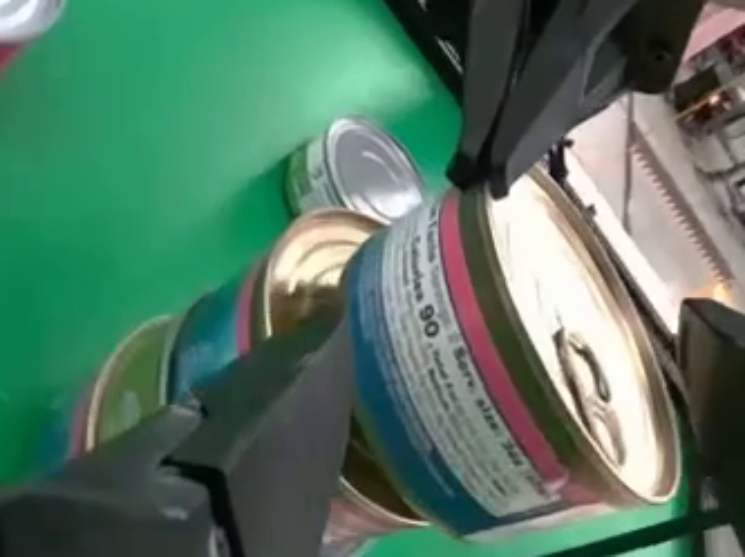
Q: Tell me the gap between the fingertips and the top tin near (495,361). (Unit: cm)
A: 3.0 centimetres
